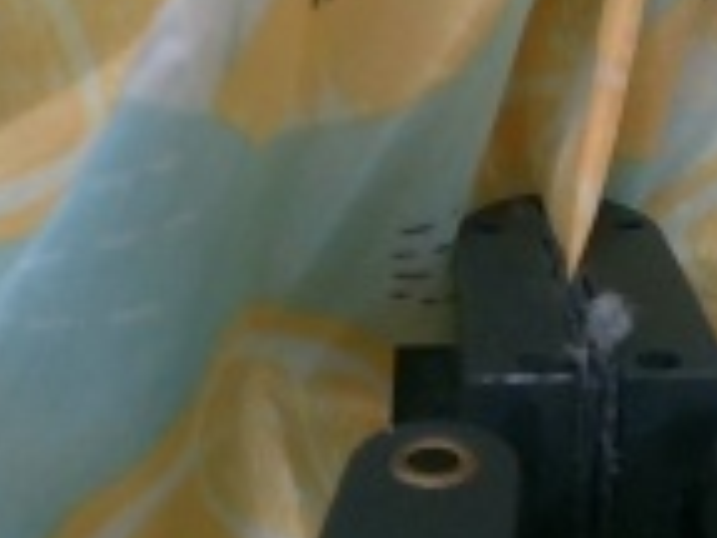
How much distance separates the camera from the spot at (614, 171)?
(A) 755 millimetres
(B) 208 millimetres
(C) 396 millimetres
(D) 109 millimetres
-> D
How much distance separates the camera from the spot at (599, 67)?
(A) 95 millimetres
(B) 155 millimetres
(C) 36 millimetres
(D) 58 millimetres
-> A
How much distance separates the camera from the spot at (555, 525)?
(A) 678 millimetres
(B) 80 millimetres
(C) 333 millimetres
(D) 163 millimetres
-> B
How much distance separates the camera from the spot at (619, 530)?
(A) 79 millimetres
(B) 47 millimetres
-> A
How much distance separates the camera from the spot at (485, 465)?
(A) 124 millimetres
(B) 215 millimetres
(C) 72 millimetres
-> C
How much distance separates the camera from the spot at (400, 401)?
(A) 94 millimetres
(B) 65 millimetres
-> A
